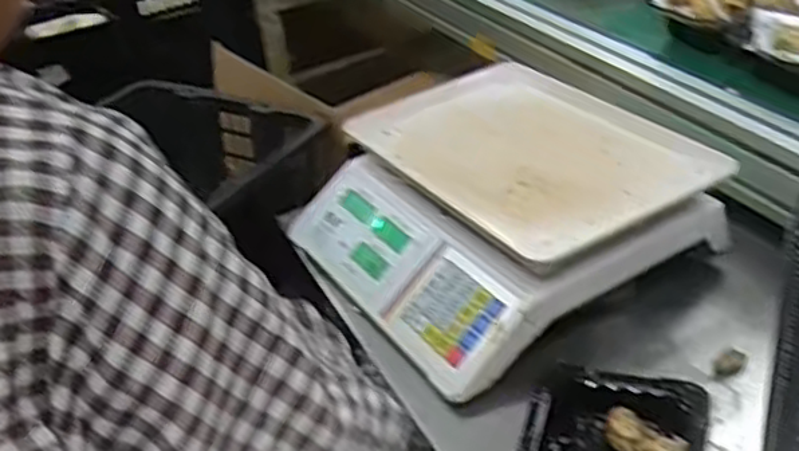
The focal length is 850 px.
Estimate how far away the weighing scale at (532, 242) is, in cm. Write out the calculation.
Endpoints: (404, 355), (735, 161)
Actual size ≈ 37.4 cm
Size in pixels = sqrt((735 - 404)^2 + (355 - 161)^2) = 384 px
Distance = focal length * actual size / size in pixels = 850 * 37.4 / 384 = 82.8 cm
